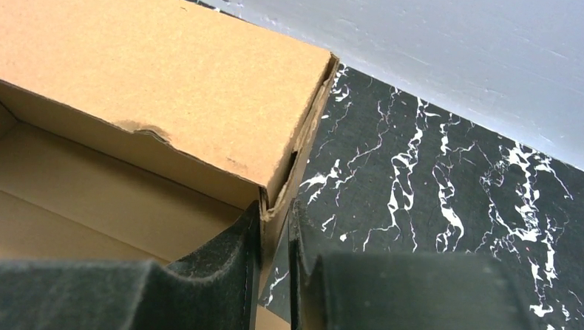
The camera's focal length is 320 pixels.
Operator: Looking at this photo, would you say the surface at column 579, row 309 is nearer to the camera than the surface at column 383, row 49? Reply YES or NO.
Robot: YES
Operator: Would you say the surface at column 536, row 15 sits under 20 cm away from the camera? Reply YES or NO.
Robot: NO
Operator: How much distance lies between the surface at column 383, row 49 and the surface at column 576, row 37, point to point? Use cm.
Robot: 20.8 cm
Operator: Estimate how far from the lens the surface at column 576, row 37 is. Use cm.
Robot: 34.4 cm
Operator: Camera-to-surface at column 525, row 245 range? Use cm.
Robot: 31.6 cm
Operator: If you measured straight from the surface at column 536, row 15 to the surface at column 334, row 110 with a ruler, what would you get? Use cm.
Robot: 24.0 cm
